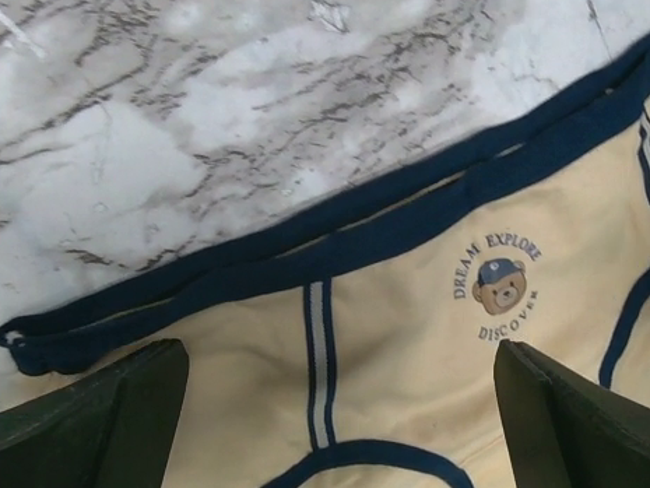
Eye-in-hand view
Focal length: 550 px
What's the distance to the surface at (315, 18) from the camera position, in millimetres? 153
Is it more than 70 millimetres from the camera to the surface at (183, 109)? yes
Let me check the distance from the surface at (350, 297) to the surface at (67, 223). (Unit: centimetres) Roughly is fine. 8
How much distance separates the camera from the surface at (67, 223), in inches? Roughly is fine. 6
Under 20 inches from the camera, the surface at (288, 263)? yes
